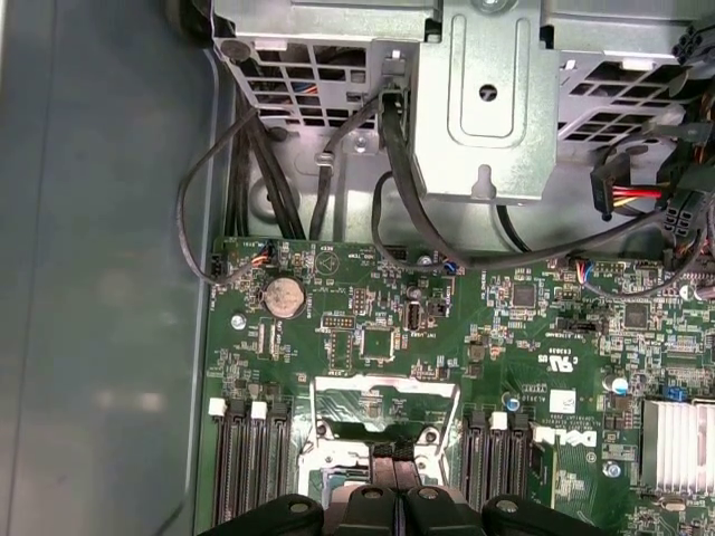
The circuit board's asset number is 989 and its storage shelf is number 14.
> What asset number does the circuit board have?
Asset number 989
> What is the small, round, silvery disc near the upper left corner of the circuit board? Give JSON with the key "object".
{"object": "coin cell battery"}
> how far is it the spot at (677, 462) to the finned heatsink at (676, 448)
0.7 centimeters
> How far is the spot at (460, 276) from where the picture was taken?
22.9 centimeters
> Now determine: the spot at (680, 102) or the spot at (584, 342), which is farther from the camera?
the spot at (584, 342)
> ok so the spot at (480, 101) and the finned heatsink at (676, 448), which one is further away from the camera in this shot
the finned heatsink
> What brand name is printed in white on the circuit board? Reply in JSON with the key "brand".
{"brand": "DELL"}
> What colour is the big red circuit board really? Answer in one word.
Green
